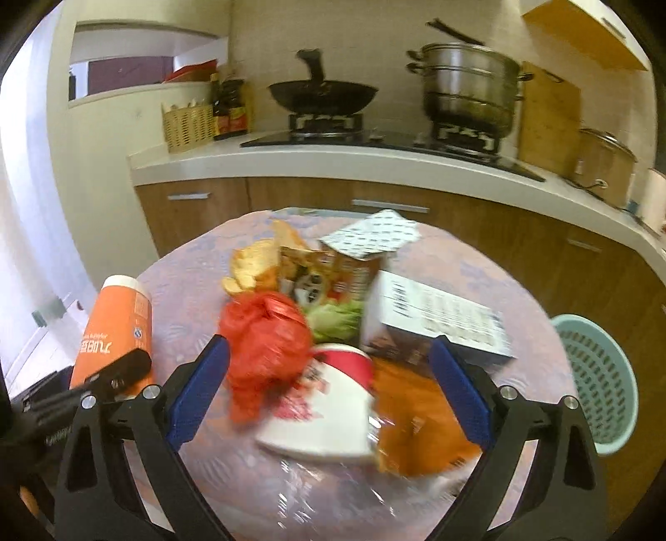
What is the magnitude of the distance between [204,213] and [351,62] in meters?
0.773

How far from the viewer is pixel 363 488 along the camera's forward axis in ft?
0.416

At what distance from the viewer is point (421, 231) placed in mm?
391

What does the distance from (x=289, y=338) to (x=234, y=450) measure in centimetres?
10.4

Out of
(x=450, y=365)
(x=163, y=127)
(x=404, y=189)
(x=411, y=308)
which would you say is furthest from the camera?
(x=163, y=127)

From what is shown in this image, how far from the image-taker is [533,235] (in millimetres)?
420

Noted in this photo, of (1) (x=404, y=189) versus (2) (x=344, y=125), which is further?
(2) (x=344, y=125)

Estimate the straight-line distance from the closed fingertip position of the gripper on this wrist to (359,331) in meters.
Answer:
0.087

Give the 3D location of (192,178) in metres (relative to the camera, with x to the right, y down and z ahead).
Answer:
(-0.329, -0.219, 0.514)

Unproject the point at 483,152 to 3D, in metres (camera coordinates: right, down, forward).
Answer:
(0.424, -0.332, 0.572)

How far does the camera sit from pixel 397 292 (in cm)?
18.3

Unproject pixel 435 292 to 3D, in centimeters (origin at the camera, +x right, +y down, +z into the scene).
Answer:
(8.4, 1.8, 19.8)

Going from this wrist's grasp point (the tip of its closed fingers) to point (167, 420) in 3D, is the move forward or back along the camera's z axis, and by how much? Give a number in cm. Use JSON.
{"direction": "back", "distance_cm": 7.2}

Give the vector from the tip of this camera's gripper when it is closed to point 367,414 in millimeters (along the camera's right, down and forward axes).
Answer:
(19, 47, 3)

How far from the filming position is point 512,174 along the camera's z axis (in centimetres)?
41.4

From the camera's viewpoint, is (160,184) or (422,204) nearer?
(422,204)

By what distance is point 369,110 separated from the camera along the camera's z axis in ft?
2.748

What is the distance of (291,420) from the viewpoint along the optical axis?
13.8cm

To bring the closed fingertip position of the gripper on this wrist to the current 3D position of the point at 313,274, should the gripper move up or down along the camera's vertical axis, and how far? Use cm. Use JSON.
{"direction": "up", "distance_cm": 3.4}

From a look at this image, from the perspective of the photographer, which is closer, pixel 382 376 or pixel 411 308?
pixel 382 376

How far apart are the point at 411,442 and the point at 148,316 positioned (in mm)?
203

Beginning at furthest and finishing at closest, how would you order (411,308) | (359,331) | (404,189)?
(404,189)
(359,331)
(411,308)

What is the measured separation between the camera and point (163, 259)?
1.109 ft

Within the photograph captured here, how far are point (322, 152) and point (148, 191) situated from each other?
518 millimetres

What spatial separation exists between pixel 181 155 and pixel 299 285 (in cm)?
62.3

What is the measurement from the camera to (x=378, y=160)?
415mm

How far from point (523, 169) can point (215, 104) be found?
983mm
